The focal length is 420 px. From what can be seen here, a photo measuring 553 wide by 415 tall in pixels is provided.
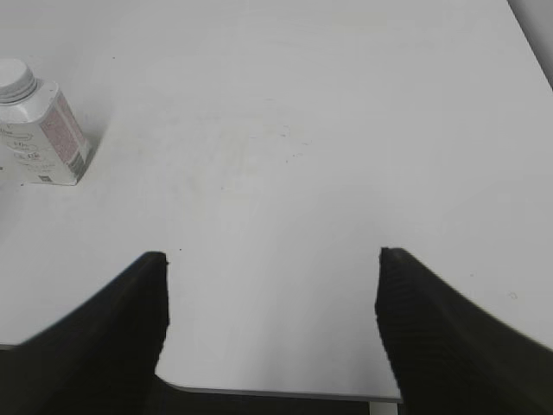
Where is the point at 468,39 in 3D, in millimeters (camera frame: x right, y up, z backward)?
(259, 208, -582)

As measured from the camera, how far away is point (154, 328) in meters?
0.107

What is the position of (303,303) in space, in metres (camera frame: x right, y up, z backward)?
(0.021, -0.095, -0.360)

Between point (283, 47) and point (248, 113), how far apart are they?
135 millimetres

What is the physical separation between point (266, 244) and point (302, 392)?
0.426ft

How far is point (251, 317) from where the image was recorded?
353mm

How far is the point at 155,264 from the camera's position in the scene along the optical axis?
0.106 meters

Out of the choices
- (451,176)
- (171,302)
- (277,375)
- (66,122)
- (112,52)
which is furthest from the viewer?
(112,52)

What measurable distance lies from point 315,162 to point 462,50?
28.1 centimetres

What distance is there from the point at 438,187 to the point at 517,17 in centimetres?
39.6

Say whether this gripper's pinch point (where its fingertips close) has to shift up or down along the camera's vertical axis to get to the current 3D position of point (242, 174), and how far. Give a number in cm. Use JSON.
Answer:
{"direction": "up", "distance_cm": 4.4}

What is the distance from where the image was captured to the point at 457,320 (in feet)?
0.269

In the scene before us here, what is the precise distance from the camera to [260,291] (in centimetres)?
36.7

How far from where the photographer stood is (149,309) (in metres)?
0.103

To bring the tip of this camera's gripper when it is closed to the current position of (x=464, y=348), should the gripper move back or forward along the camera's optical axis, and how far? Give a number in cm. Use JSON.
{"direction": "back", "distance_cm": 4.8}

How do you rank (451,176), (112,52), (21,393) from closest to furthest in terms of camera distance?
(21,393) → (451,176) → (112,52)

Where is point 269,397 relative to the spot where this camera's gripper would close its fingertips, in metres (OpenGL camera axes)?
(-0.006, -0.129, -0.201)

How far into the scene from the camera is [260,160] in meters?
0.458

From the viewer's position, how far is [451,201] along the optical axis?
1.381 ft

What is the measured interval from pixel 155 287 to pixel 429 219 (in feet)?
1.148

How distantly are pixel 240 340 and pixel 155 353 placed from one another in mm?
246

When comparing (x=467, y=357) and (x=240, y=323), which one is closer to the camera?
(x=467, y=357)

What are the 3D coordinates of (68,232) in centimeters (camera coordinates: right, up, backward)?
(-19.9, -3.8, -40.6)

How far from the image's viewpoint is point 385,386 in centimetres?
32.1

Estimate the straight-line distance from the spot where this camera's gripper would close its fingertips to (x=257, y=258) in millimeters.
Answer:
267

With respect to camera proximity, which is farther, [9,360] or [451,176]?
[451,176]

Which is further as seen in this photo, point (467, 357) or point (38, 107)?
point (38, 107)
